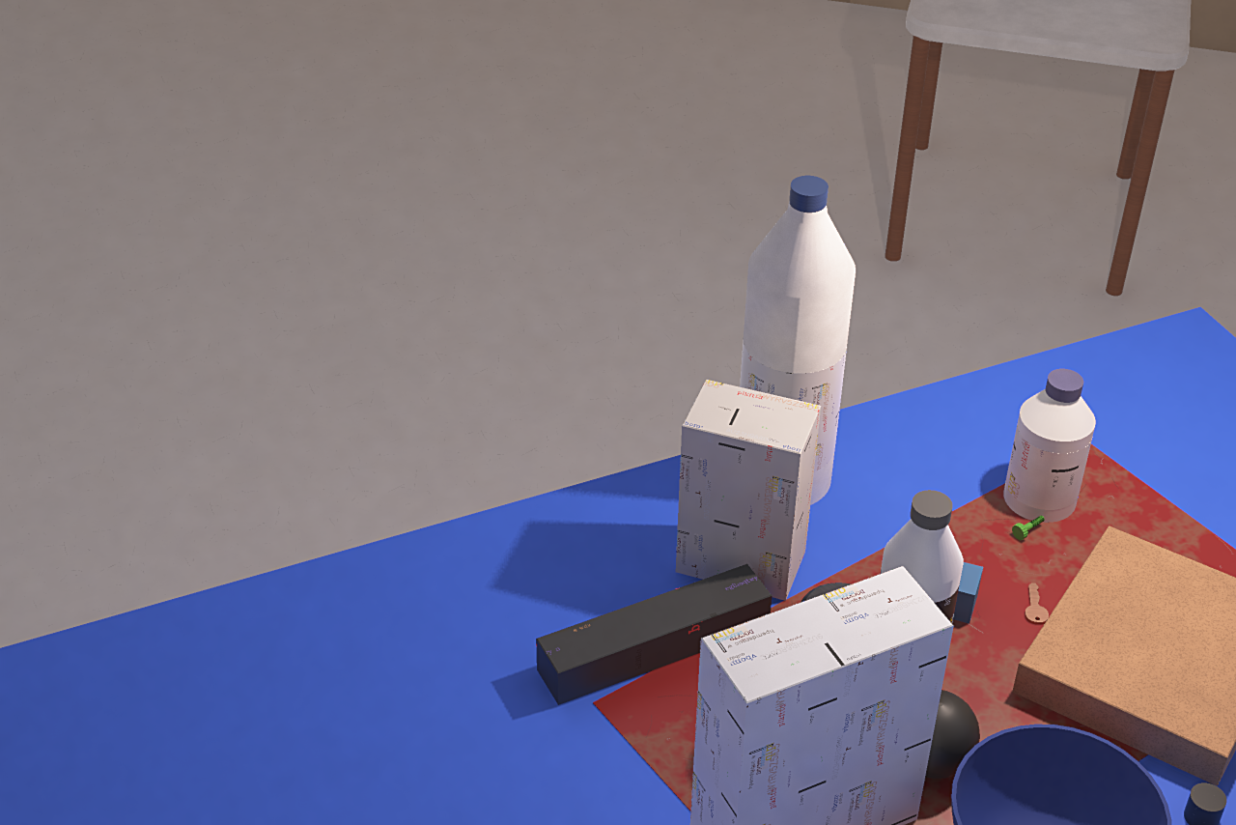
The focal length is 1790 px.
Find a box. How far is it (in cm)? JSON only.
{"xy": [647, 633], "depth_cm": 142.4}
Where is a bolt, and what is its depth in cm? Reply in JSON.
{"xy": [1023, 529], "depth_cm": 155.6}
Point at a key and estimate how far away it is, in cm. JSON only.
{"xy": [1035, 608], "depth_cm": 149.8}
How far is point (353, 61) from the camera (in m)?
3.655
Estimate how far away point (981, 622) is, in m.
1.489
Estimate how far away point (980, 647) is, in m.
1.468
